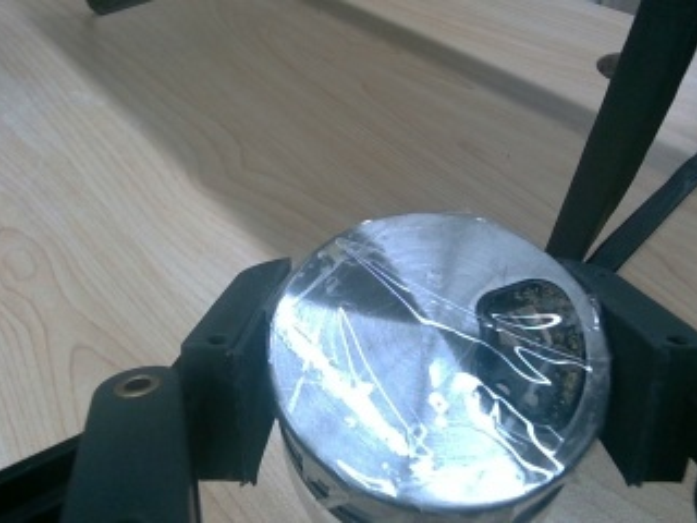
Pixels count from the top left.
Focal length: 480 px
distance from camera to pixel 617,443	7.6 centimetres
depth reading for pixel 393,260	8.4 centimetres
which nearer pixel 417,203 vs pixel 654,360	pixel 654,360
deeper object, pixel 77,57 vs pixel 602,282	pixel 77,57
